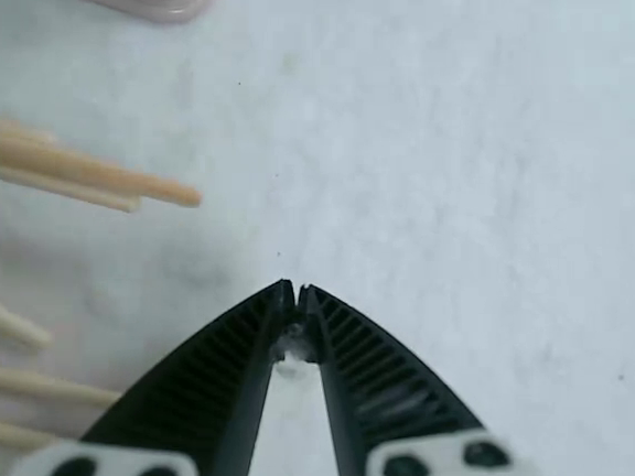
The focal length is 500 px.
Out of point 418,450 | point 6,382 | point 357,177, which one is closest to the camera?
point 418,450

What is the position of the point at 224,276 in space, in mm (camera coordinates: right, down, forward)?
(-33, 14, 179)

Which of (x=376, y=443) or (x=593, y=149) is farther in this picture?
(x=593, y=149)

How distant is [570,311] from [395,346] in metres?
0.15

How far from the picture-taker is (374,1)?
0.763 ft

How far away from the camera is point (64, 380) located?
0.16 meters

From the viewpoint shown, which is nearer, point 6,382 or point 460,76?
point 6,382

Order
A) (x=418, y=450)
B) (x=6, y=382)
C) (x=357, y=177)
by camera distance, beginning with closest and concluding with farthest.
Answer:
(x=418, y=450) → (x=6, y=382) → (x=357, y=177)

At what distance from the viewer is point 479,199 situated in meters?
0.23

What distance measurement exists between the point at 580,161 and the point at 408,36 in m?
0.11

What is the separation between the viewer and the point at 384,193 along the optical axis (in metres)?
0.21

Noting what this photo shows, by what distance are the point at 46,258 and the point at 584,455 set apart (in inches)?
8.79

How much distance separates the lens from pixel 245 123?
195 mm

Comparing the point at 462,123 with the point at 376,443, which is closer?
the point at 376,443

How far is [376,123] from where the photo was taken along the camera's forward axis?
216mm

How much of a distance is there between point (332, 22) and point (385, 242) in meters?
0.10

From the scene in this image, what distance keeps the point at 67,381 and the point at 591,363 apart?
211mm

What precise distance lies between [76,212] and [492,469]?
0.15 metres

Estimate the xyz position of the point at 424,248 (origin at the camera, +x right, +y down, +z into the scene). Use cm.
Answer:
(4.5, 0.4, 21.1)

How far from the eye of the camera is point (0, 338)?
0.15 meters

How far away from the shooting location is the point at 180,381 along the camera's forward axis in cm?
9.8

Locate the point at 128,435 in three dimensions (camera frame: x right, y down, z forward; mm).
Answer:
(-32, 33, 85)

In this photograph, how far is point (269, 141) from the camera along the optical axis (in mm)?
197
